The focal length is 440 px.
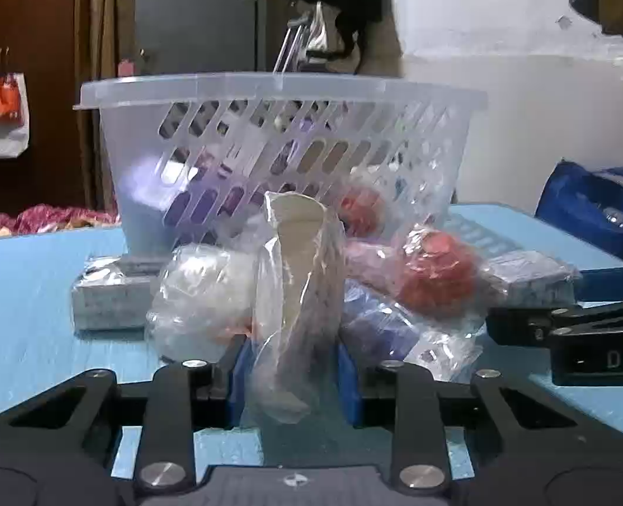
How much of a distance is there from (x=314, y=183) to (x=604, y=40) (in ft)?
2.47

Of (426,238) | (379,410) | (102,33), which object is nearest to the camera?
(379,410)

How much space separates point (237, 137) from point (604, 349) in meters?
0.21

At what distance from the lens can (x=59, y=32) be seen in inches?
70.26

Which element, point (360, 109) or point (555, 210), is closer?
point (360, 109)

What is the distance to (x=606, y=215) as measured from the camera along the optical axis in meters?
0.61

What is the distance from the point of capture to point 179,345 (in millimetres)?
165

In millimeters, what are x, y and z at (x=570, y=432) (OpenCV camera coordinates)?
(48, 33, 66)

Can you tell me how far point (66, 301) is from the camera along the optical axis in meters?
0.24

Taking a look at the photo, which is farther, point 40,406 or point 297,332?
point 297,332

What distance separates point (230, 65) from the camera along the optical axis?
8.453ft

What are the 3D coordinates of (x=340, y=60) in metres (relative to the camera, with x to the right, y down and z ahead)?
(0.105, -0.665, 1.412)

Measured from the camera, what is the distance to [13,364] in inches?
7.11

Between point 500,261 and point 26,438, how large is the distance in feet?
0.73

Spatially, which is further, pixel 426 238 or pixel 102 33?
pixel 102 33

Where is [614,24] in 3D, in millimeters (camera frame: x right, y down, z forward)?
(424, -310, 435)

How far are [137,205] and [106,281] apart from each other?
5.5 cm

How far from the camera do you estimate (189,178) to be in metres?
0.24

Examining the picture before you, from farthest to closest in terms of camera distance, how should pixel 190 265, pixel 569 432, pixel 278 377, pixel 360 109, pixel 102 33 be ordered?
pixel 102 33 > pixel 360 109 > pixel 190 265 > pixel 278 377 > pixel 569 432

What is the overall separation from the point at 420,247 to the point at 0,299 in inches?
10.29

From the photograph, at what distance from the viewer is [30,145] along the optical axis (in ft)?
6.32

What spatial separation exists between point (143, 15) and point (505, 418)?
2780 millimetres

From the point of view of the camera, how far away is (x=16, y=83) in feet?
5.73
